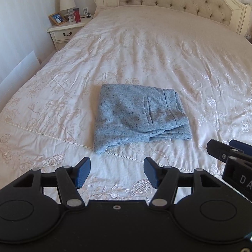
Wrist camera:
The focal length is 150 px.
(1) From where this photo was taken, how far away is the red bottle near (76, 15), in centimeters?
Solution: The red bottle near (76, 15) sits about 120.3cm away.
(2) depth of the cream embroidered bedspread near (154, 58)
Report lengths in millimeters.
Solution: Estimated at 682mm.
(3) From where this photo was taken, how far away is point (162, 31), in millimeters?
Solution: 889mm from the camera.
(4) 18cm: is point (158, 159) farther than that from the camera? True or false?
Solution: True.
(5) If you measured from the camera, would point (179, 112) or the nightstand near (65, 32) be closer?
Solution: Going with point (179, 112).
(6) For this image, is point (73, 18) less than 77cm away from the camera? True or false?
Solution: False.
